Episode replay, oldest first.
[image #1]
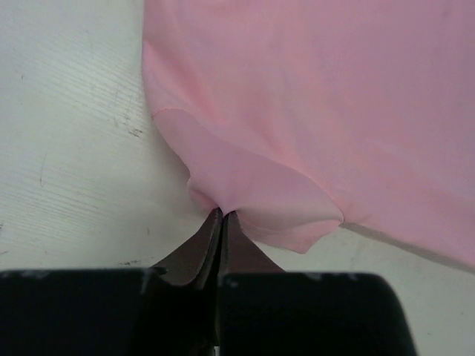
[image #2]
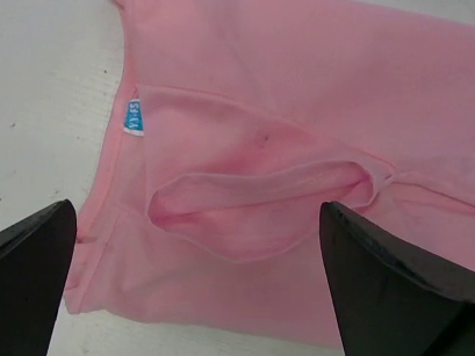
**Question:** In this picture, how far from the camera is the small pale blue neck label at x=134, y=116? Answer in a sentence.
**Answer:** In camera coordinates, the small pale blue neck label at x=134, y=116 has a depth of 31.0cm.

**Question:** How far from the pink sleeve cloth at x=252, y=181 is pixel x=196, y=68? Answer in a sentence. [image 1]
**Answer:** The real-world distance between pixel x=196, y=68 and the pink sleeve cloth at x=252, y=181 is approximately 10.3cm.

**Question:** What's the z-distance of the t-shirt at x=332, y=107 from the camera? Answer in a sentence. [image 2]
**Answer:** The camera is separated from the t-shirt at x=332, y=107 by 30.8cm.

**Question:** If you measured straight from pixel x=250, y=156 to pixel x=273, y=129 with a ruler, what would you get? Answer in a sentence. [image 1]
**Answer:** The 3D distance between pixel x=250, y=156 and pixel x=273, y=129 comes to 3.7cm.

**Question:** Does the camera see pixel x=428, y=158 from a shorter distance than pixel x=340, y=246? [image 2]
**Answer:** no

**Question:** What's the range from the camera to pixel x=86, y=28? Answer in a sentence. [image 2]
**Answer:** Pixel x=86, y=28 appears at a camera distance of 31.0cm.

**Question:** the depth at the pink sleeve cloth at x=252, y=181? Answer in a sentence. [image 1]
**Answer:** The distance between the lens and the pink sleeve cloth at x=252, y=181 is 23.7cm.

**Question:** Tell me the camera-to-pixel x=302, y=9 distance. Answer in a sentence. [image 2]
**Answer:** From where the picture was taken, pixel x=302, y=9 is about 30.7cm away.

